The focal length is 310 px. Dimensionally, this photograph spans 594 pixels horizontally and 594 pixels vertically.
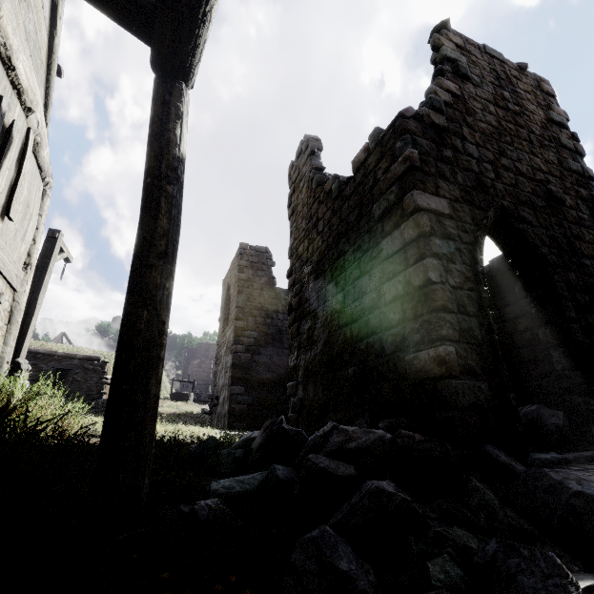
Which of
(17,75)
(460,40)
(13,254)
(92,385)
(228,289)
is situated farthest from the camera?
(228,289)

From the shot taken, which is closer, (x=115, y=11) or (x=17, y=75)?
(x=115, y=11)

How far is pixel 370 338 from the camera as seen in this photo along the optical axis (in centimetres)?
554

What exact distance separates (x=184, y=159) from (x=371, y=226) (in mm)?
3678

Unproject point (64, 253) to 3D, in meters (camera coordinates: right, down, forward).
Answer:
(-6.83, -1.28, 8.93)

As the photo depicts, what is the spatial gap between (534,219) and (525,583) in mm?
6254

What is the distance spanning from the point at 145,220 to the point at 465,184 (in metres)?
5.32

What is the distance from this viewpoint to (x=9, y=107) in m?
4.48

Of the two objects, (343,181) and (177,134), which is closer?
(177,134)

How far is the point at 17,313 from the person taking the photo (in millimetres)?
6264

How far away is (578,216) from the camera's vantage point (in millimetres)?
6698

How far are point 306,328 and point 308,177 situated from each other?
4968mm

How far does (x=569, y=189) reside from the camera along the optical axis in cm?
702

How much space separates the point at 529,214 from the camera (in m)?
5.98

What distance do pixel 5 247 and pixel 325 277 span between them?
6.21 m

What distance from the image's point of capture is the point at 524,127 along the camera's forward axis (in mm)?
7306

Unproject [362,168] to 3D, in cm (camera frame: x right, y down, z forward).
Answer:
(143, -278, 662)

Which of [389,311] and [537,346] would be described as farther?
[537,346]

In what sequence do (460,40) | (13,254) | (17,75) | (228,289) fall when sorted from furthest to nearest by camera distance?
(228,289)
(460,40)
(13,254)
(17,75)

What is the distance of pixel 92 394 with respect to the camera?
1488cm

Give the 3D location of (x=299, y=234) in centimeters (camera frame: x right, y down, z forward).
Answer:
(10, -205, 999)

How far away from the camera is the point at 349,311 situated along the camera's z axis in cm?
634

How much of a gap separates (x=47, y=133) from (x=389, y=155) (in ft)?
23.3
